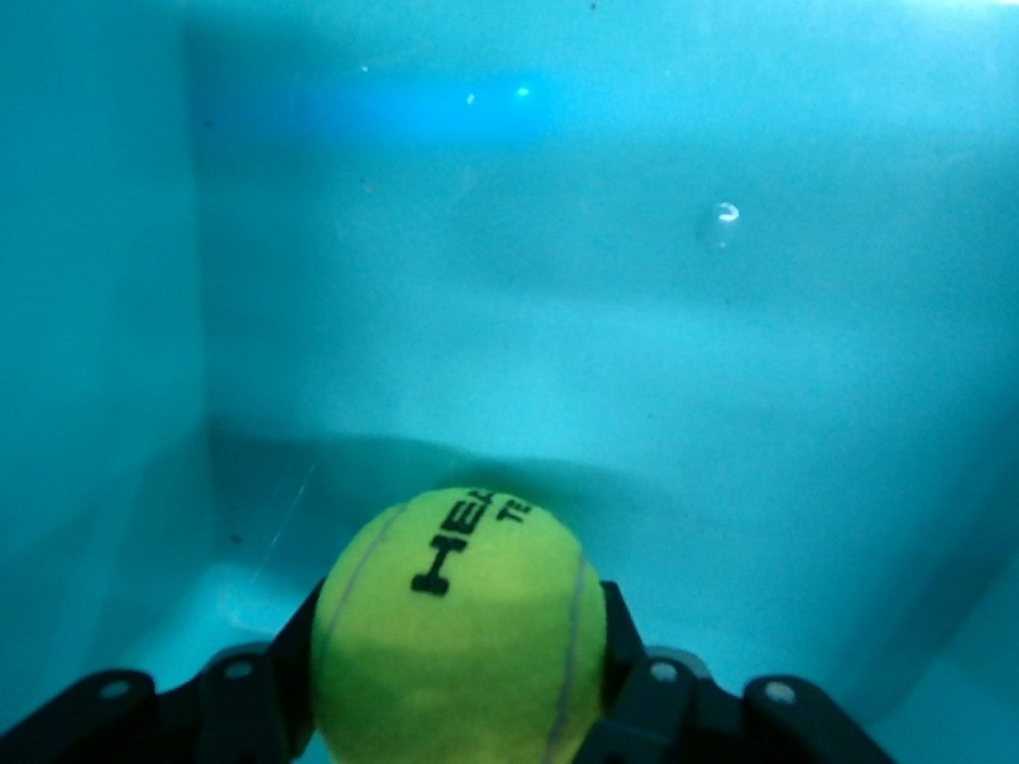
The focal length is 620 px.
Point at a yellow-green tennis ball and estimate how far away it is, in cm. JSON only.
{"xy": [457, 632], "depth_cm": 10.3}
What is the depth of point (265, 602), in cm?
18.6
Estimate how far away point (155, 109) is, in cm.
11.6
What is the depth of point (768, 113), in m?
0.118
